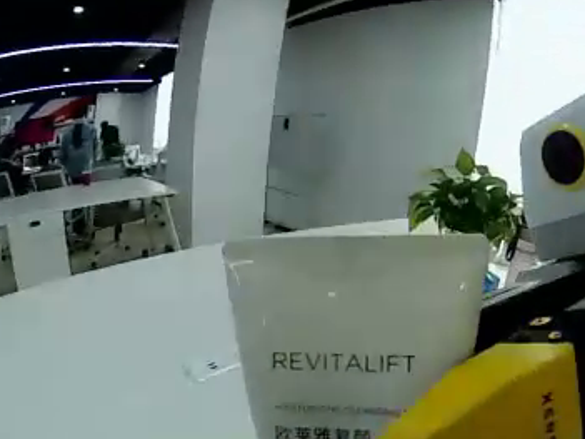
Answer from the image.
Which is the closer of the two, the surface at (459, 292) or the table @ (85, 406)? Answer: Going with the surface at (459, 292).
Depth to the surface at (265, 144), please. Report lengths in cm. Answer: Approximately 299.8 centimetres.
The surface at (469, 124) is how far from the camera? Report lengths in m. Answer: It's 2.300 metres away.
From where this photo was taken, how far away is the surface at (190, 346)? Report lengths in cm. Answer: 57.3 centimetres or so.
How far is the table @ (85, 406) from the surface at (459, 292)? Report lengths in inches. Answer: About 21.3 inches, straight-line.
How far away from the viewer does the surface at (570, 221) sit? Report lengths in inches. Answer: About 4.5 inches.
